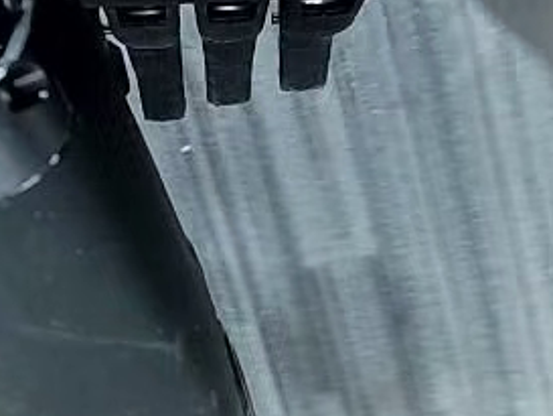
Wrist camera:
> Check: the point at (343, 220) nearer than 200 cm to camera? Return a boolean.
true
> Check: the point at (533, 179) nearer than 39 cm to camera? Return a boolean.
false
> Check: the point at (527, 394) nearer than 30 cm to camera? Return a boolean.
false
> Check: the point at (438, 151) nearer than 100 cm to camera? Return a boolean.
true
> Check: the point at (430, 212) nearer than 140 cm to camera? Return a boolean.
true
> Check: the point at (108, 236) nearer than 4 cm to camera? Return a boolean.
false
